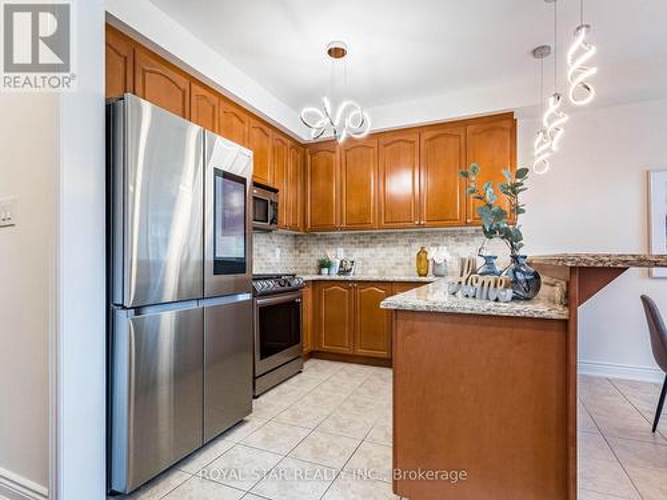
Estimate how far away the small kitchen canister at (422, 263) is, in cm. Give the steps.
Edge pixels: (422, 246), (422, 277)
Real size ~ 33.7 cm
Apparent size = 277 - 246 = 31 px
Focal length ~ 350 px
Depth = focal length * real size / apparent size = 350 * 33.7 / 31 = 380.5 cm
